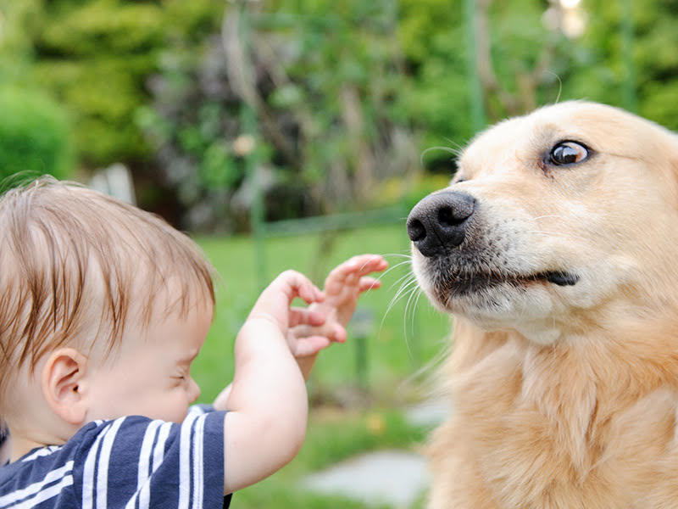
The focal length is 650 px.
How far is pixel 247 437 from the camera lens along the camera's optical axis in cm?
121

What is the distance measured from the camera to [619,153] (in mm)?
1626

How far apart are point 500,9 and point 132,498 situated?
9779 mm

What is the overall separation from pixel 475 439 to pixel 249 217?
13.9m

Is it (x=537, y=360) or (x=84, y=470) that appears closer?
(x=84, y=470)

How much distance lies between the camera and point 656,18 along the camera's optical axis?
12945 mm

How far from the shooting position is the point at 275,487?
303 cm

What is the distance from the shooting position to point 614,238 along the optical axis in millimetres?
1536

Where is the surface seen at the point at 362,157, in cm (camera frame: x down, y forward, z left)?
(-66, 439, -16)

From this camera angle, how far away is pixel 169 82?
1391 centimetres

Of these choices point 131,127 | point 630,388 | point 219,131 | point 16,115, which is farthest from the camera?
point 131,127

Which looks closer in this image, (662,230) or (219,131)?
(662,230)

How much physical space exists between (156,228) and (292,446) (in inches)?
21.3

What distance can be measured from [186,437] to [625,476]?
913 millimetres

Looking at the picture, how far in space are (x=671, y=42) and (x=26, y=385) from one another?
46.4ft

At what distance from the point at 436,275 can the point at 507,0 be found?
10.4 metres

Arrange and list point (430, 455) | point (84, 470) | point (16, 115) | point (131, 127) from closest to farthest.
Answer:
point (84, 470)
point (430, 455)
point (16, 115)
point (131, 127)

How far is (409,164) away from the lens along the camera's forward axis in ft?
14.9

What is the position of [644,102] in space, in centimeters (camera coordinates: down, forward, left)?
(-301, 1285, -604)

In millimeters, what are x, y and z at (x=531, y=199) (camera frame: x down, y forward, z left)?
(-131, 1555, -461)

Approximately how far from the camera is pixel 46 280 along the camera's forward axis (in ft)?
4.03

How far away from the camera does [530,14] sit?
9.87 metres

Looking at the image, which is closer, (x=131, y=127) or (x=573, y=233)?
(x=573, y=233)
